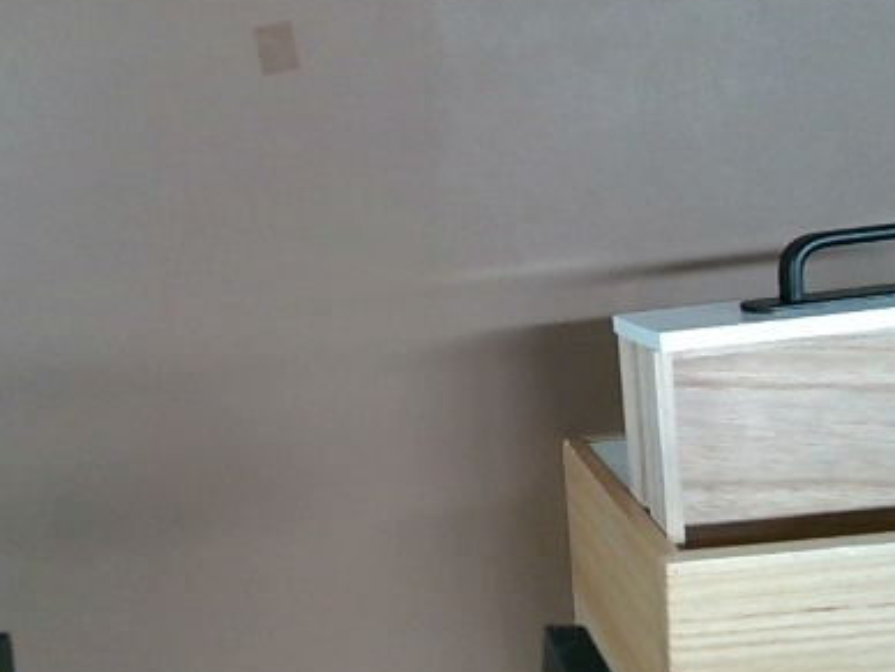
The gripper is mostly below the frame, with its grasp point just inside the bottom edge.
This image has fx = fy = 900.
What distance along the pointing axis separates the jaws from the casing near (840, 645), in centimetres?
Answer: Something like 22.3 centimetres.
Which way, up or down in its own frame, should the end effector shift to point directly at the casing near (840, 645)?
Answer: To aim directly at the casing near (840, 645), the end effector must shift, in its own frame, down.
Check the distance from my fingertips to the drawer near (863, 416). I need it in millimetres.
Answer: The fingertips are 346 millimetres from the drawer near (863, 416).
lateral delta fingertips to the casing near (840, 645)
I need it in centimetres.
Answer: Probably 23.3 centimetres to the right.
